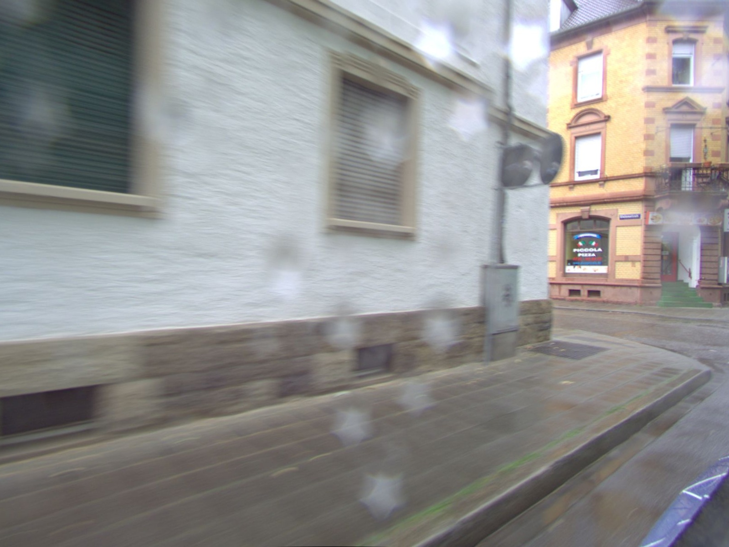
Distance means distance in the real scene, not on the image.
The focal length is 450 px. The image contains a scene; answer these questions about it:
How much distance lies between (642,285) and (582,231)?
442 centimetres

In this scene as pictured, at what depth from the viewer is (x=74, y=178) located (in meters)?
3.11

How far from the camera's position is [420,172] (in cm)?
570

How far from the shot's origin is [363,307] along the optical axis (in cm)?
504

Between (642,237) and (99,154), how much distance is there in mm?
20315

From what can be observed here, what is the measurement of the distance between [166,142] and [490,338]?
503 centimetres

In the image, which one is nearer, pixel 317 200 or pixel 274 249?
pixel 274 249

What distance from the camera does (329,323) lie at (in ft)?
14.9

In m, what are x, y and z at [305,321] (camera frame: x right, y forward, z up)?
(-0.59, 4.47, -0.45)

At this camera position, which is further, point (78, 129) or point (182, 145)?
point (182, 145)

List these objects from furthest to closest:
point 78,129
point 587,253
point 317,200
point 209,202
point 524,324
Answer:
1. point 587,253
2. point 524,324
3. point 317,200
4. point 209,202
5. point 78,129

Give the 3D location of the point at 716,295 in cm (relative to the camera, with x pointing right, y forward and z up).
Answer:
(1372, 1869, -82)

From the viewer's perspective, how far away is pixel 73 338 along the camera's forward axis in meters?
3.03

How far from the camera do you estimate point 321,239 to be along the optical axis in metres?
4.61

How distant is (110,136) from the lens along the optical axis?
10.7 ft

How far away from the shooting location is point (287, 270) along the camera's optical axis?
4335mm

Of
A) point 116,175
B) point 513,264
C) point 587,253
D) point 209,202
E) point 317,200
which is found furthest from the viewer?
point 587,253

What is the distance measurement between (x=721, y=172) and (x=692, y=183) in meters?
1.04

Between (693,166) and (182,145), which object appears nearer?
(182,145)

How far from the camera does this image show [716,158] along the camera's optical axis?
1868 centimetres

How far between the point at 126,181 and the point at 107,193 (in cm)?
17

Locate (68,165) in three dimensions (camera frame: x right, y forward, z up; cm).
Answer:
(-210, 307, 74)

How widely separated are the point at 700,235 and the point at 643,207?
2.47 metres
